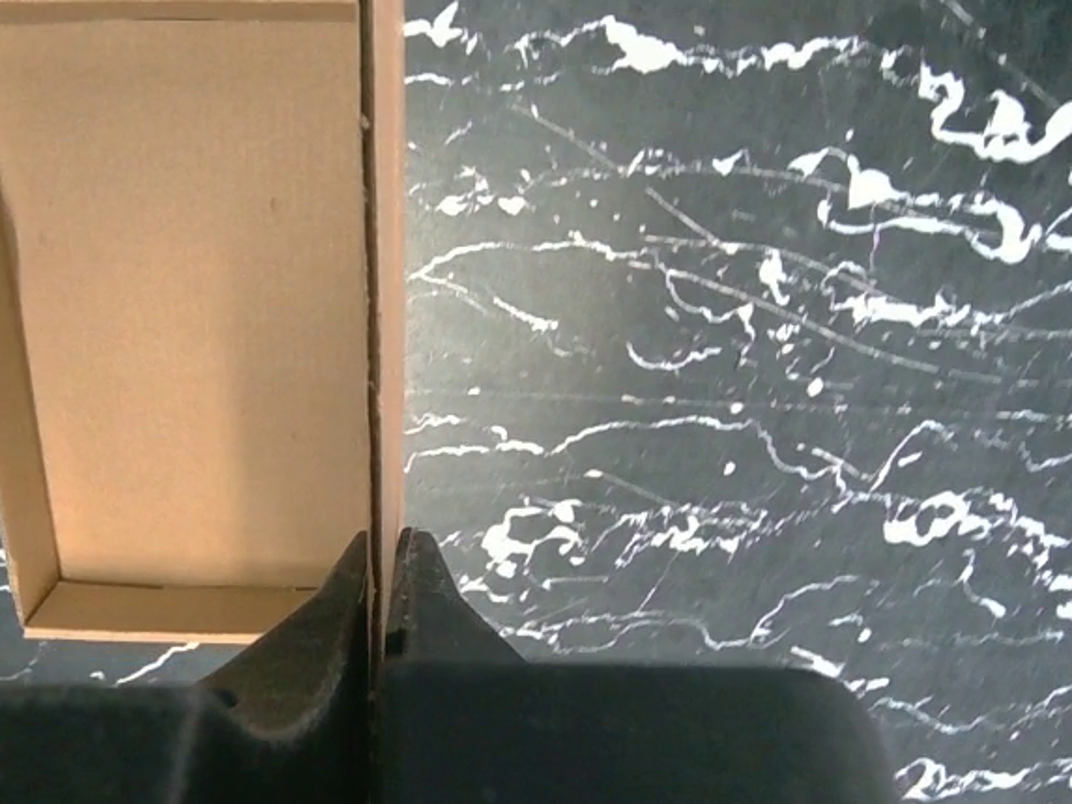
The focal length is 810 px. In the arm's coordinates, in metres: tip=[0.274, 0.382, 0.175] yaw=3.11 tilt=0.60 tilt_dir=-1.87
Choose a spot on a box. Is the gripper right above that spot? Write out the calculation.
Box: at (171, 128)
Going straight down, the gripper lands at: (330, 378)
Error right in the image ≈ -0.047 m
Error up in the image ≈ 0.083 m
Image right, in the arm's axes = (cos(yaw), sin(yaw)) = (cos(3.11), sin(3.11)) = (-1.000, 0.032)
Image up, in the arm's axes = (-sin(yaw), cos(yaw)) = (-0.032, -1.000)
Move = error right × image right + error up × image up = -0.047 × (-1.000, 0.032) + 0.083 × (-0.032, -1.000) = (0.044, -0.085) m
New position = tip + move = (0.274, 0.382) + (0.044, -0.085) = (0.318, 0.297) m
Length of the move = √(0.044² + (-0.085)²) = 0.096 m
Lined up (within 0.02 m)? 0.096 ≥ 0.02, so no
